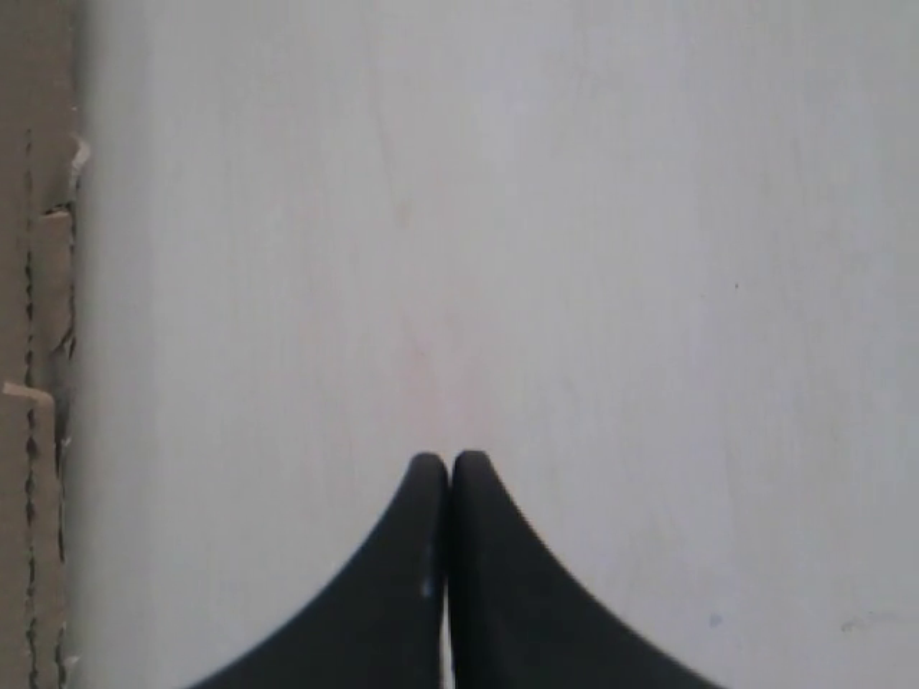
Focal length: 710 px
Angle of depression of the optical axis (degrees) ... 80
